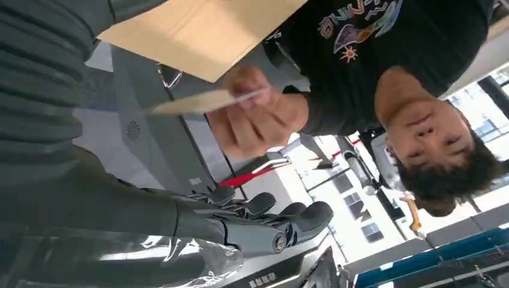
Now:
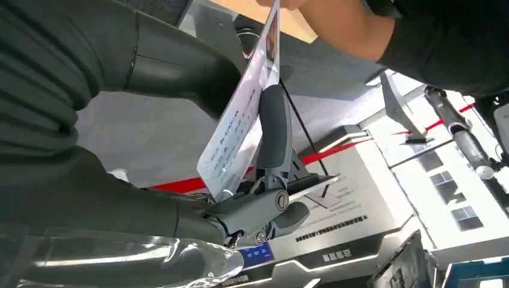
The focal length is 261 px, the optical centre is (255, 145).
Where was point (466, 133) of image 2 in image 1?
[355, 159]
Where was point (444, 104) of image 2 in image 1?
[339, 134]
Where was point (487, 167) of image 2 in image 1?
[370, 187]
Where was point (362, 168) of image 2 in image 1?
[284, 192]
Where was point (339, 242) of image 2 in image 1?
[265, 266]
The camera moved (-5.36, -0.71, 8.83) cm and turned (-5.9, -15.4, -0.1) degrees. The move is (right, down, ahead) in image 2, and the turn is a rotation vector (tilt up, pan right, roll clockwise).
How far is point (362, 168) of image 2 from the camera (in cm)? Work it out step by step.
In image 1: (284, 192)
Lens distortion: small
Without the rotation = (284, 192) rotated by (5.9, 15.4, 0.1) degrees = (358, 167)
Parallax in x = 358 - 362 = -4 px, too small to triangulate
Estimated depth ≈ 442.9 cm
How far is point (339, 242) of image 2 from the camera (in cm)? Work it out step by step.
In image 1: (265, 266)
Lens distortion: small
Without the rotation = (265, 266) rotated by (5.9, 15.4, 0.1) degrees = (336, 239)
Parallax in x = 336 - 339 = -3 px, too small to triangulate
Estimated depth ≈ 467.5 cm
